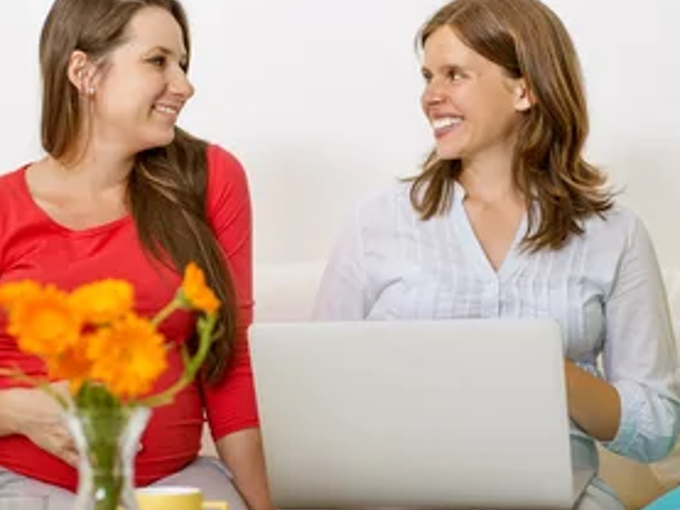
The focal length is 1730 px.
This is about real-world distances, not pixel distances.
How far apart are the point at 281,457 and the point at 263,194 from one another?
131 centimetres

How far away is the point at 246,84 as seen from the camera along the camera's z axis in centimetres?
336

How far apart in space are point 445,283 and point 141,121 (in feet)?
1.72

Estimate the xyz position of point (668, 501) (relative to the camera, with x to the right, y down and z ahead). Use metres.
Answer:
(0.47, 0.35, 2.45)

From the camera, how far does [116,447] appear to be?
148cm

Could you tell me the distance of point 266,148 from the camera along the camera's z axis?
3336mm

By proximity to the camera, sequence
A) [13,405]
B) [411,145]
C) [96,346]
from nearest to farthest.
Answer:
[96,346]
[13,405]
[411,145]

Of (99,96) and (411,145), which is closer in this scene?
(99,96)

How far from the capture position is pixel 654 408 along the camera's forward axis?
2.47 m

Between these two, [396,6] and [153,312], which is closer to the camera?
[153,312]

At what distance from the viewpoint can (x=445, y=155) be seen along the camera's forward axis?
2646 millimetres

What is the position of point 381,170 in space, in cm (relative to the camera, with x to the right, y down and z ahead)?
(8, -16, 331)

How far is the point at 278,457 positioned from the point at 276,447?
12 mm

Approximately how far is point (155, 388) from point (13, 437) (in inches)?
8.7

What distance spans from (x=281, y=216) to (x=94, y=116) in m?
0.72

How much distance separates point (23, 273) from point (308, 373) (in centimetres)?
72

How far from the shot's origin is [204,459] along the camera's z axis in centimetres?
264

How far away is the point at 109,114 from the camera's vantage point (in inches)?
104

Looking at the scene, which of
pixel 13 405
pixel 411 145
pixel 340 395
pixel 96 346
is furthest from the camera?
pixel 411 145

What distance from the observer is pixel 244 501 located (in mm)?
2569

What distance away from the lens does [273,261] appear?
3316mm

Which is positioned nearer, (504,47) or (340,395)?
(340,395)

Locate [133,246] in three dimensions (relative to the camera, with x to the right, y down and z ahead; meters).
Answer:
(-0.31, -0.01, 2.58)
